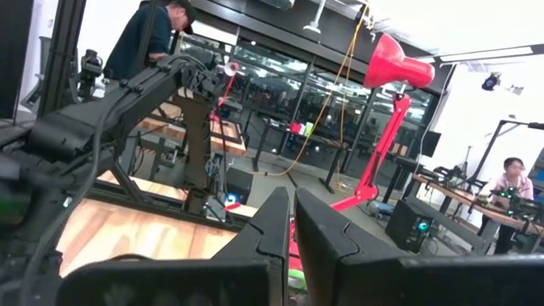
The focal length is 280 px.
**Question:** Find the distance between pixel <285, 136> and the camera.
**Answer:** 471.9 cm

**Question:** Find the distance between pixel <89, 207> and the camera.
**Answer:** 62.3 cm

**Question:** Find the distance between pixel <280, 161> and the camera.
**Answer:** 480.4 cm

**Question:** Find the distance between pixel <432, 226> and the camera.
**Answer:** 313.7 cm

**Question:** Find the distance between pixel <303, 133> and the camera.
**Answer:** 440.6 cm

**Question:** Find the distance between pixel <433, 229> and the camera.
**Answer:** 321.3 cm

